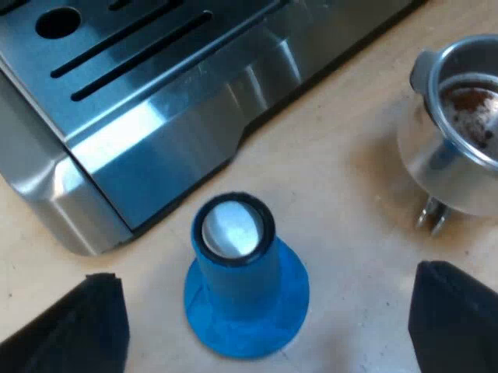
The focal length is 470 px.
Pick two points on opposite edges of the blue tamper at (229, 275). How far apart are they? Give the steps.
Physical size ≈ 4.7 cm
Edge pixels: (187, 275), (306, 275)
Size in pixels = 306 − 187 = 119 px
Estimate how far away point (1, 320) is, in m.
0.196
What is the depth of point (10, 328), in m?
0.195
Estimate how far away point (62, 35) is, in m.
0.199
